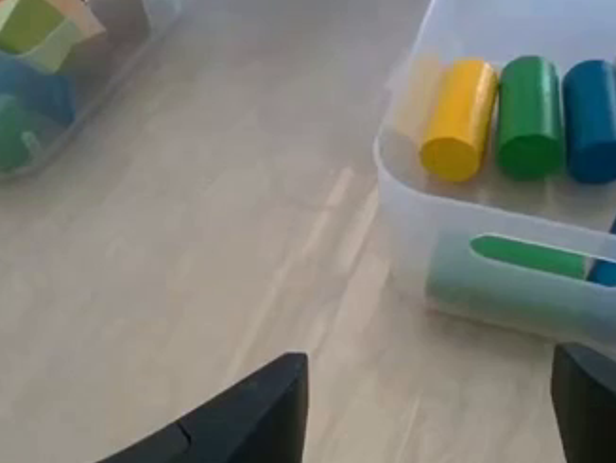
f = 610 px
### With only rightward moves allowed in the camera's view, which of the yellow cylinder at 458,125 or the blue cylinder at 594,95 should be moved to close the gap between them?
The yellow cylinder

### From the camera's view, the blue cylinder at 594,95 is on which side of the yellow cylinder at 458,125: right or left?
Right

